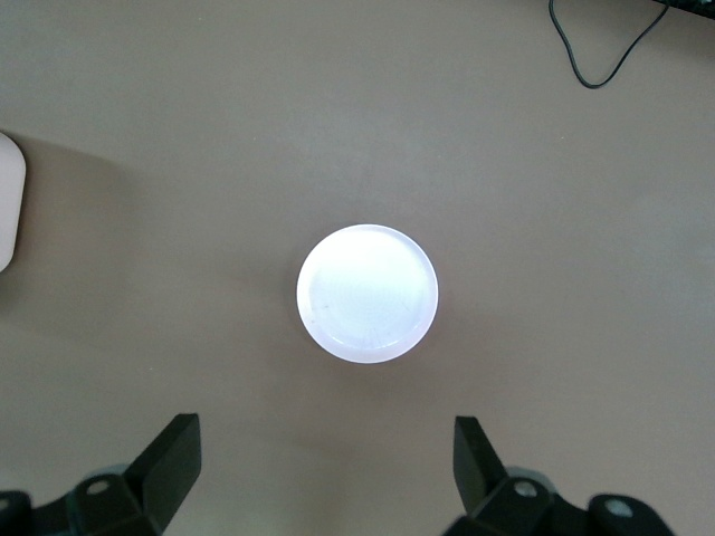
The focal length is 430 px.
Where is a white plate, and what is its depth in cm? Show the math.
Position in the image: (368, 293)
Edges: (296, 294), (438, 294)
Size in the image = 438 − 296 = 142 px
Real size ≈ 18.7 cm
Distance = focal length × real size ÷ size in the image = 430 × 18.7 ÷ 142 = 56.6 cm
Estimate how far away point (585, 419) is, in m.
0.601
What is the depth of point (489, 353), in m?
0.592
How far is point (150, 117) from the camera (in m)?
0.562
